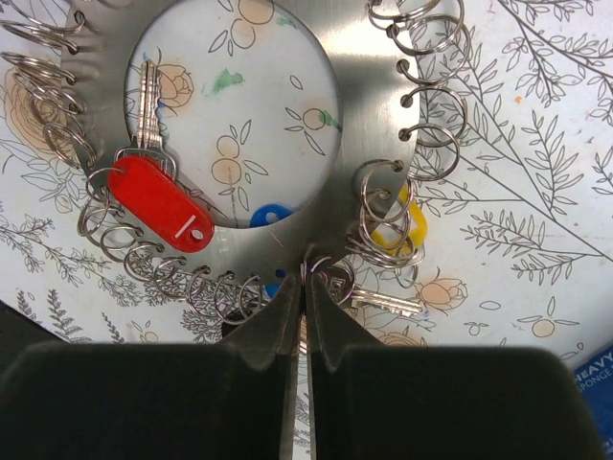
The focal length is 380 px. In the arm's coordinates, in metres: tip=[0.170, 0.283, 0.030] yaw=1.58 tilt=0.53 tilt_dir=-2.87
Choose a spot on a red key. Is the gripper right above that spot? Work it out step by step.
Red key: at (144, 189)
Spot straight below the gripper: (307, 270)
Offset right in the picture ≈ -0.068 m
Offset up in the picture ≈ 0.034 m
Picture right, in the arm's axes = (cos(yaw), sin(yaw)) = (cos(1.58), sin(1.58)) = (-0.009, 1.000)
Picture up, in the arm's axes = (-sin(yaw), cos(yaw)) = (-1.000, -0.009)
Move = offset right · picture right + offset up · picture up = -0.068 · (-0.009, 1.000) + 0.034 · (-1.000, -0.009) = (-0.033, -0.068) m
Goal = tip + move = (0.170, 0.283) + (-0.033, -0.068) = (0.137, 0.215) m
Distance to move = √((-0.033)² + (-0.068)²) = 0.076 m
Lined up (within 0.02 m)? 0.076 ≥ 0.02, so no
